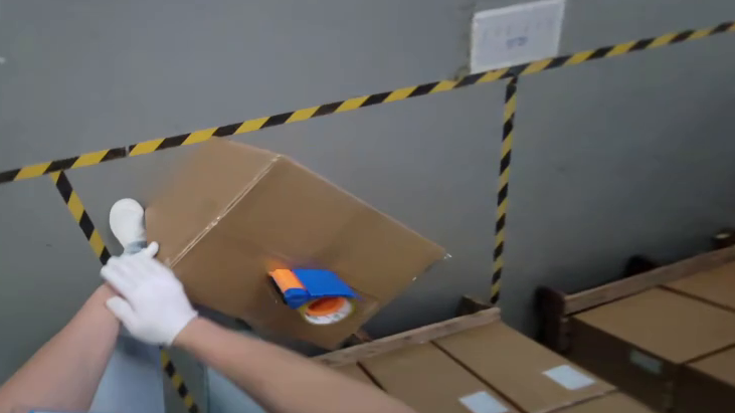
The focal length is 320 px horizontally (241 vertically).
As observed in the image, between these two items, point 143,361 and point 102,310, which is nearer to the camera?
point 102,310

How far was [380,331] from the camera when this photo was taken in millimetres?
1855

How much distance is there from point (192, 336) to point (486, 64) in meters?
1.30

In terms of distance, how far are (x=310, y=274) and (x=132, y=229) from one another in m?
0.53

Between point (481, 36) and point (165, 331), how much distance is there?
1326mm

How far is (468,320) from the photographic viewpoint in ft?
5.87

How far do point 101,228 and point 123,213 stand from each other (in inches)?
3.96

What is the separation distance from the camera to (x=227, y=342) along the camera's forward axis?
38.9 cm

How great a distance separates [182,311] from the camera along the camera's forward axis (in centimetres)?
42.1

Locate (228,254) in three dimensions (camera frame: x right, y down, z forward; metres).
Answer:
(-0.203, 0.109, 0.490)

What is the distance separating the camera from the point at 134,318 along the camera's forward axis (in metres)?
0.37

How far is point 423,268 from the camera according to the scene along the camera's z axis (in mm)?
757

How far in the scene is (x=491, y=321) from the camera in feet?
6.05

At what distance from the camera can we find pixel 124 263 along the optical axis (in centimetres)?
40.3

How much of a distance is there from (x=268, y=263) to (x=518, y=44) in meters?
1.21

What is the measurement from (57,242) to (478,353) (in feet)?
5.75

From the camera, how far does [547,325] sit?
96.76 inches

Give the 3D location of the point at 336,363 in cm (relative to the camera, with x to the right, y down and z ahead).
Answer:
(-12.3, 80.3, 138.9)

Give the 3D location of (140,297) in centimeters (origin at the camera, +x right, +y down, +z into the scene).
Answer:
(-29.5, 18.1, 38.2)
